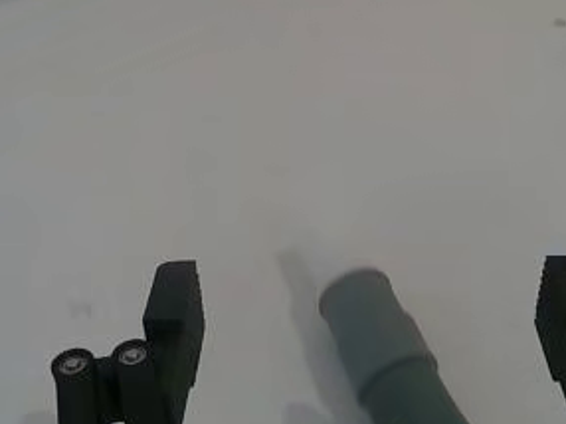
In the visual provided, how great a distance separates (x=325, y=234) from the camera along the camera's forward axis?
0.297 m

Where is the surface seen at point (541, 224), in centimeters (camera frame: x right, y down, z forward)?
(9.8, 0.5, 29.0)

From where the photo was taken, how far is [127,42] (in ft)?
1.263

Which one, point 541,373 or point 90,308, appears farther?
point 90,308

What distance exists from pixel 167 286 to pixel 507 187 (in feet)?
0.583

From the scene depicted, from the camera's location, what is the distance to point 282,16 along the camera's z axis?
39.2 cm

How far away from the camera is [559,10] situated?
369 millimetres

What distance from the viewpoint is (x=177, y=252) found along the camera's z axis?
0.300 meters

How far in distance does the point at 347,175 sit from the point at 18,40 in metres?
0.186

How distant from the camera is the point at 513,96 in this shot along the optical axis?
33.6 cm

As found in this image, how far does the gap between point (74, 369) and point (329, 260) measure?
0.483ft

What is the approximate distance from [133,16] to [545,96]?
207 mm

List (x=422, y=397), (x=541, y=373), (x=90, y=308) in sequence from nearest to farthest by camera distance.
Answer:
(x=422, y=397)
(x=541, y=373)
(x=90, y=308)

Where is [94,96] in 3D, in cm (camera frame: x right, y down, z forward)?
(-8.5, -5.3, 36.1)

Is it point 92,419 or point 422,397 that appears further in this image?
point 422,397

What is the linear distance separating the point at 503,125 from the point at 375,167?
0.059 meters

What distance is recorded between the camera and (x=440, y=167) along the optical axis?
12.40 inches

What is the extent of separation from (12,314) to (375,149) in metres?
0.154

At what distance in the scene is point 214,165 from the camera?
32.8 centimetres

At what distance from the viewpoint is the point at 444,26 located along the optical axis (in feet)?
1.224

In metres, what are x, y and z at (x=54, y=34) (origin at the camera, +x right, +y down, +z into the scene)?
(-0.112, -0.088, 0.392)

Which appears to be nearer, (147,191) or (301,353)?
(301,353)

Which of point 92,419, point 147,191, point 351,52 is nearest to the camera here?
point 92,419
